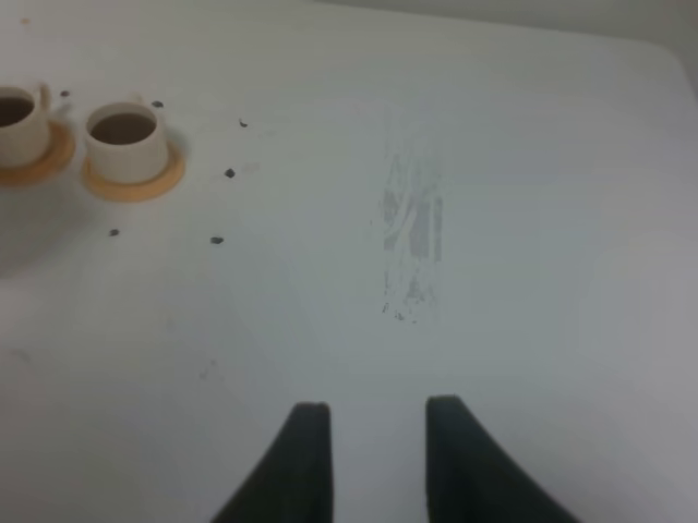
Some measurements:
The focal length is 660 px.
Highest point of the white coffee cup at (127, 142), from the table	1.8 inches
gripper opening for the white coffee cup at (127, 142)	2.1 inches
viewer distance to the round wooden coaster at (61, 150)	20.2 inches
